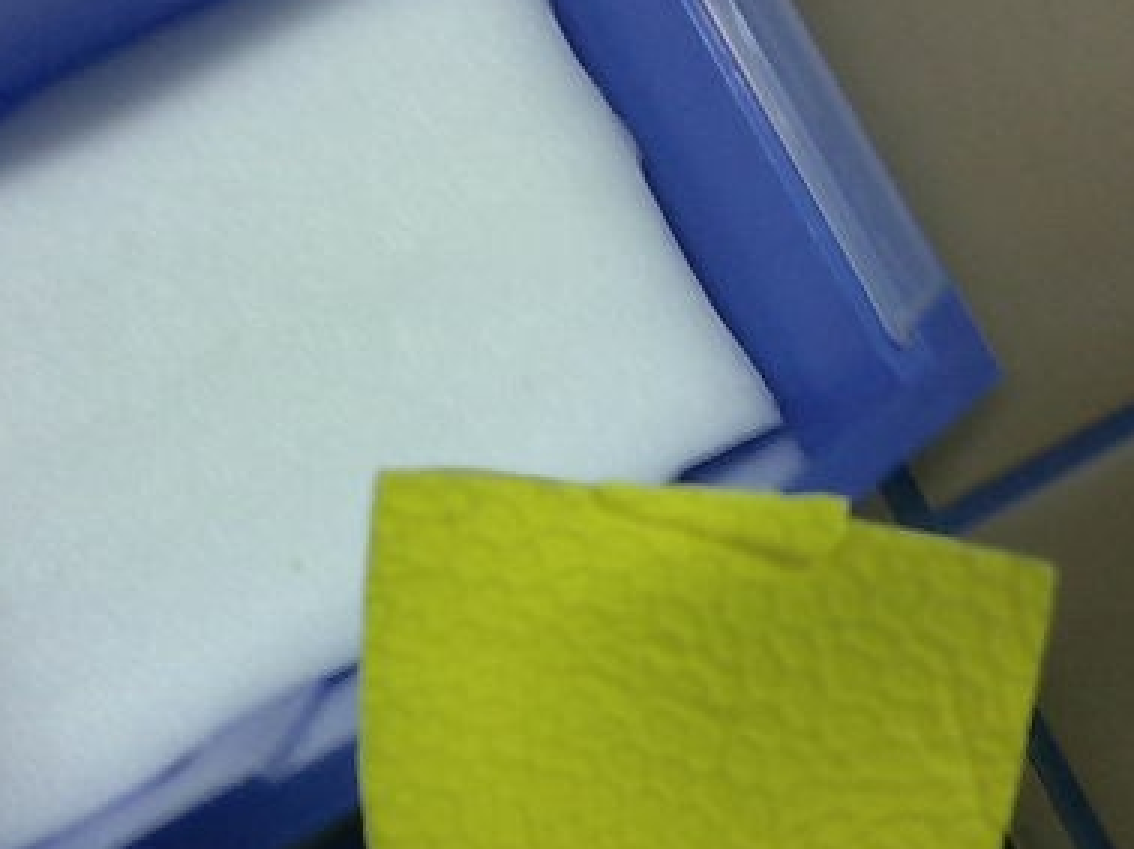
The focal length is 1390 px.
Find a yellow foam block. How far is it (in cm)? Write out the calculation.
Position in the image: (697, 736)
Endpoints: (363, 789), (1004, 832)
Size in pixels = √((1004 - 363)² + (832 - 789)²) = 642 px
True size ≈ 5.8 cm
Depth = focal length · true size / size in pixels = 1390 · 5.8 / 642 = 12.6 cm
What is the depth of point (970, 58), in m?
0.39
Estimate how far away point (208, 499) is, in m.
0.34
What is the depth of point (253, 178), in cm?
34.9
